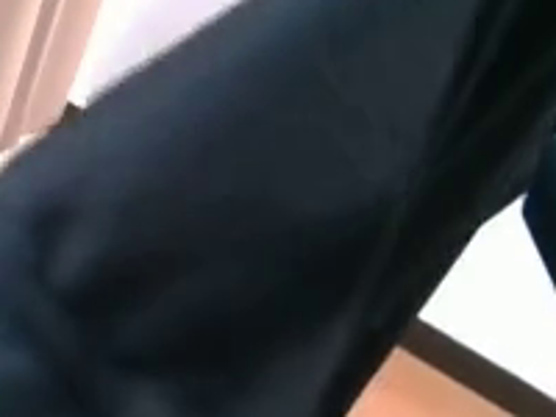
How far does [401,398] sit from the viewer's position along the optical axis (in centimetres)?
175.2

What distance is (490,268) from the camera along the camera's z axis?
5.539ft

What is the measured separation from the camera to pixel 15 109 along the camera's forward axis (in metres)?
1.349

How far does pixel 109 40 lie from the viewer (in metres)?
1.699

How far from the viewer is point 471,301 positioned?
5.721 feet

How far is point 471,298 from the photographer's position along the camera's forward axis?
1.740m

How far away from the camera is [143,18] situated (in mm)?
1653
